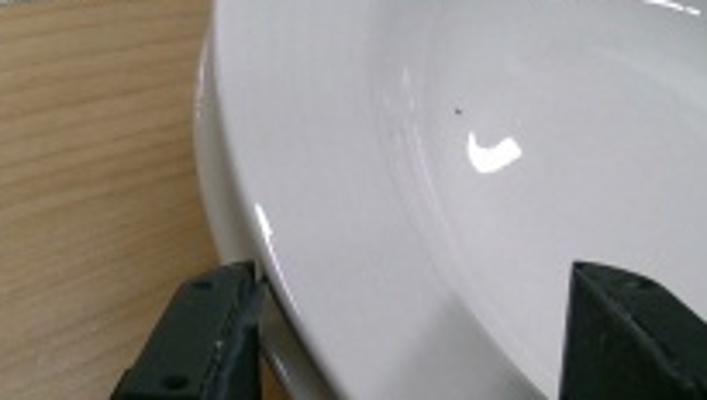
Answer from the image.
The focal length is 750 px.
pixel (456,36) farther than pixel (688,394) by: 10.5 cm
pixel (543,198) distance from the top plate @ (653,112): 4.7 cm
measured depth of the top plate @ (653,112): 19.6 cm
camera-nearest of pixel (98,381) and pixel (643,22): Pixel (98,381)
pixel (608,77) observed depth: 19.2 cm
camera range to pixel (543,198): 17.3 cm
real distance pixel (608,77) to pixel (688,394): 13.9 cm
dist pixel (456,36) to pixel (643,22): 5.7 cm
